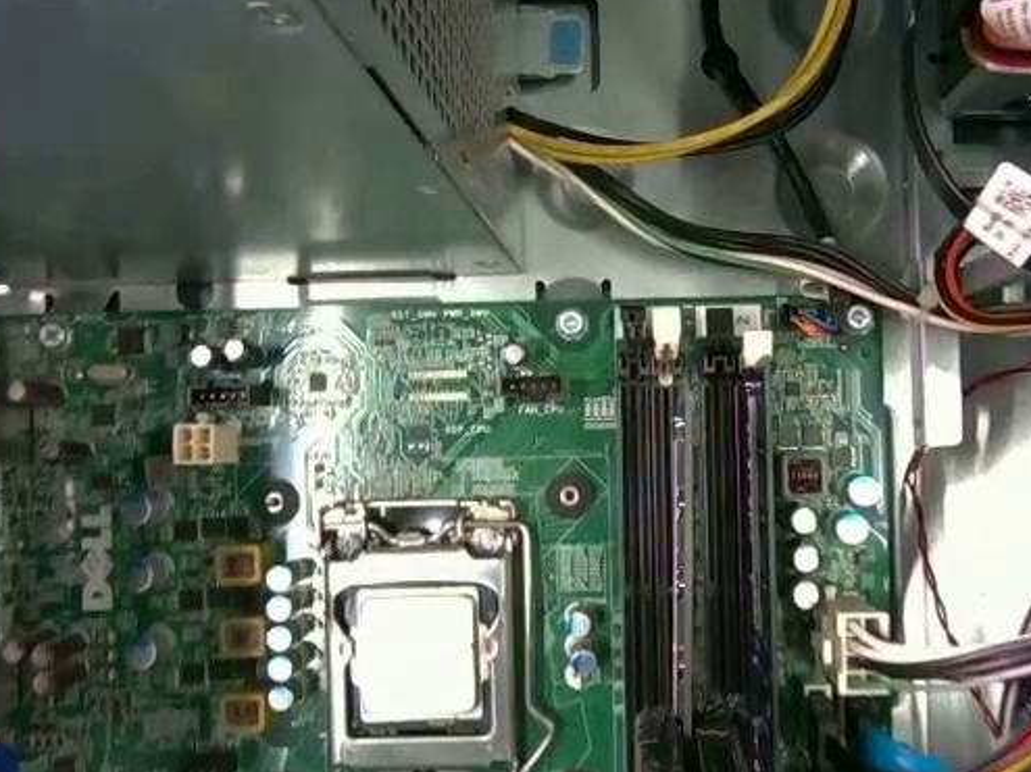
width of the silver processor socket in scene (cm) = 4.6
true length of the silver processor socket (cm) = 6.6
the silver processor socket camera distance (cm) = 20.3
